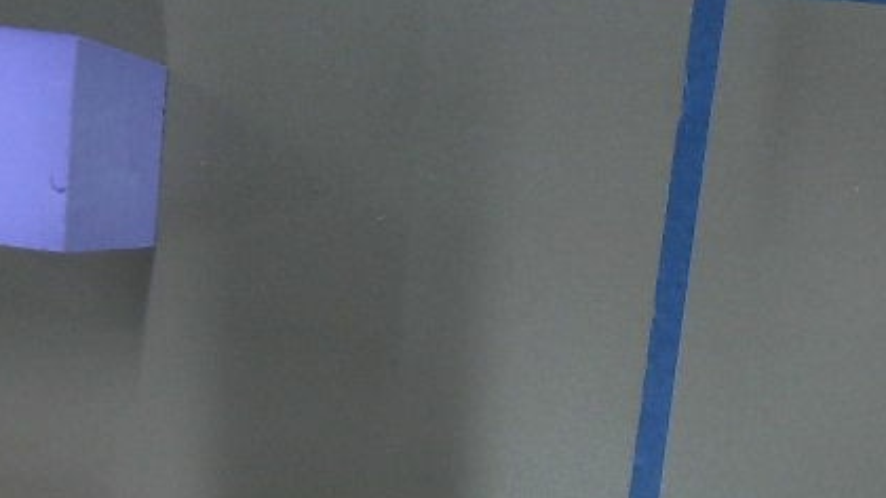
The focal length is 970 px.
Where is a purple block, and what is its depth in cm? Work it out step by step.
Position in the image: (7, 138)
Edge pixels: (2, 244), (22, 29)
Apparent span = √((22 - 2)² + (244 - 29)²) = 216 px
Real span ≈ 5.9 cm
Distance = focal length × real span / apparent span = 970 × 5.9 / 216 = 26.5 cm
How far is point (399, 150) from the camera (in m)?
0.319
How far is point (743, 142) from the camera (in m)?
0.310
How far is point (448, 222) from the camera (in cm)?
32.1
